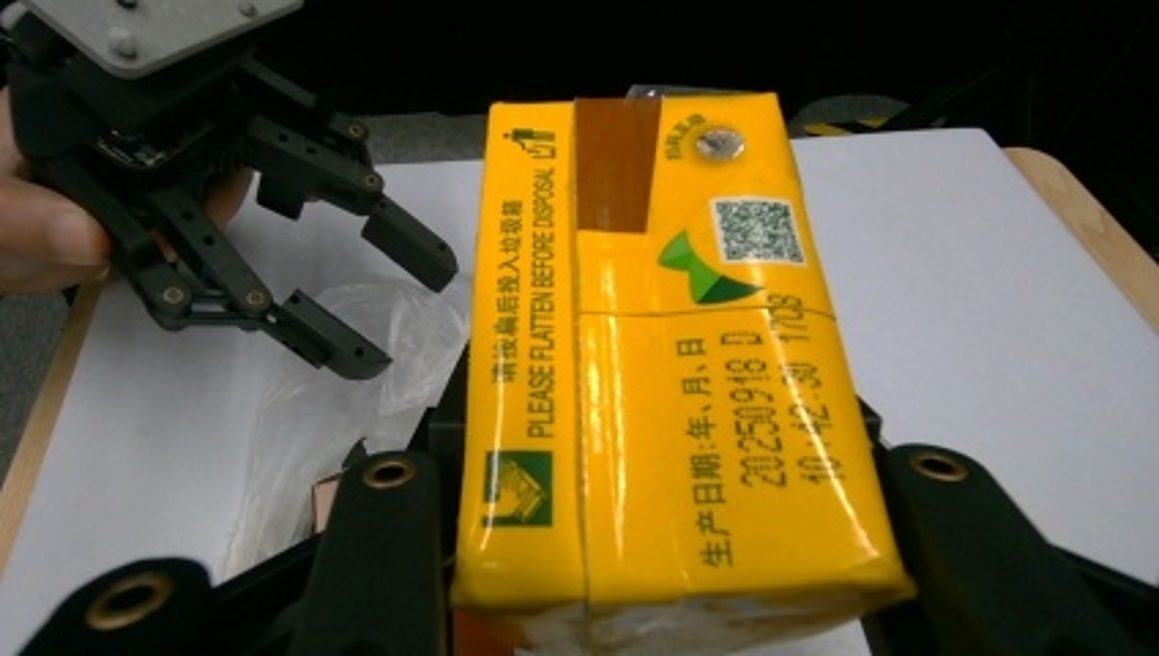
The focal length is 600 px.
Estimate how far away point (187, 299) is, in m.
0.18
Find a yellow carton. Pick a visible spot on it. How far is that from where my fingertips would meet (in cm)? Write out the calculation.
Where the fingertips would meet: at (625, 362), depth: about 11.2 cm
Yellow carton: at (673, 523), depth: about 6.4 cm
Forward = object depth - fingertip depth = 6.4 - 11.2 = -4.8 cm
Right of the fingertips: about 0.1 cm
Down from the fingertips: about 1.4 cm
Distance = sqrt(forward^2 + right^2 + down^2) = sqrt((-4.8)^2 + 0.1^2 + 1.4^2) = 5.0 cm
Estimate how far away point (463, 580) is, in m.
0.06
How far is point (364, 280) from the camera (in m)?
0.29
